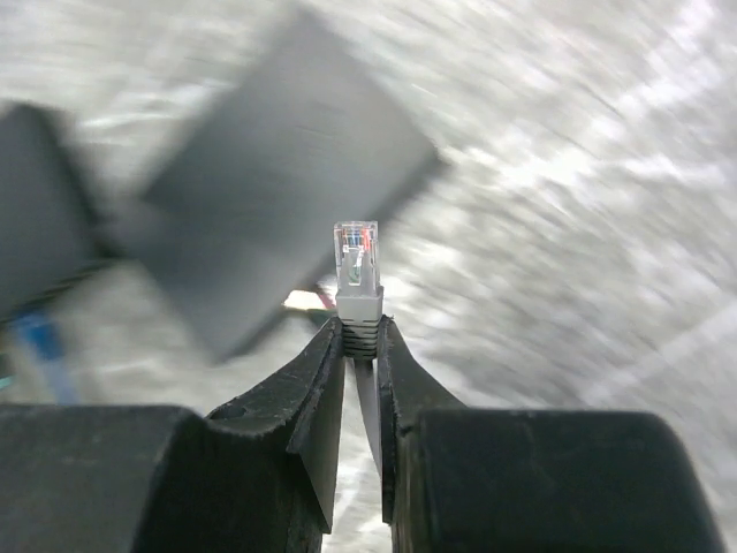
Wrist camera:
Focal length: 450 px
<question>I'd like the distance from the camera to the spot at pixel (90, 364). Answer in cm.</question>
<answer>28.0 cm</answer>
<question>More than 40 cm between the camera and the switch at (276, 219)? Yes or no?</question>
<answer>no</answer>
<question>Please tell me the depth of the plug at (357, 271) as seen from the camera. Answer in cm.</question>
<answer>14.3 cm</answer>
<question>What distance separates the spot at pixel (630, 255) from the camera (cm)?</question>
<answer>21.5 cm</answer>
